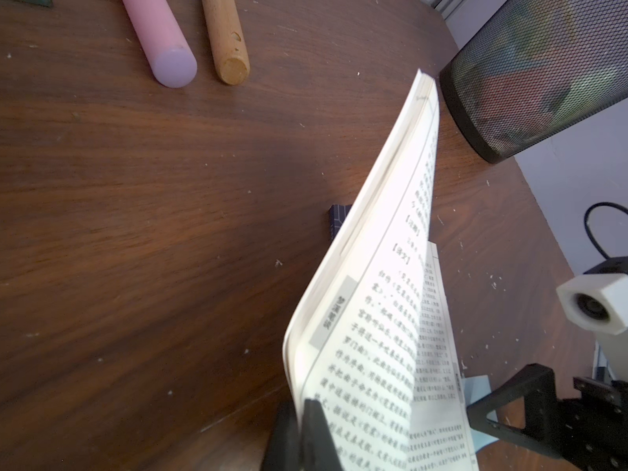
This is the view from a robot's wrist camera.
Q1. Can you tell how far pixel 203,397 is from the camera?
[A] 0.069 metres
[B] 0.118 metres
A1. [B]

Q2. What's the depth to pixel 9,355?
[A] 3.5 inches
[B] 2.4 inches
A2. [A]

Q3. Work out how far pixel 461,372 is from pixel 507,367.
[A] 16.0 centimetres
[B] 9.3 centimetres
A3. [B]

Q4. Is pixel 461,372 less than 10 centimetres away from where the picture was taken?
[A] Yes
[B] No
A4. [B]

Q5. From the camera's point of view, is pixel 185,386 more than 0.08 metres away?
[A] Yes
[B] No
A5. [A]

